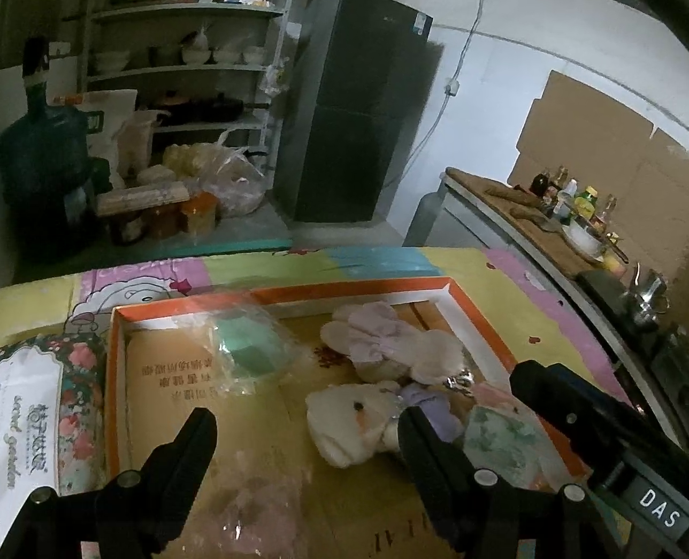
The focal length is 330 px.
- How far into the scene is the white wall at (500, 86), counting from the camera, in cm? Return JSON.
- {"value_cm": 134.7}
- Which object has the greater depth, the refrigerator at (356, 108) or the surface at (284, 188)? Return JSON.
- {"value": "surface at (284, 188)"}
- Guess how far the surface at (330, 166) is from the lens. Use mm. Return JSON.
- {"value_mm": 1840}
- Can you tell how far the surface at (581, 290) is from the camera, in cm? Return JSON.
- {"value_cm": 70.7}
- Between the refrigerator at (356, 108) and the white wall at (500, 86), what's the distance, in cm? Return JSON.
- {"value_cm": 79.9}
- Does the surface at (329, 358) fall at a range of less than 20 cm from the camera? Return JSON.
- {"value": false}
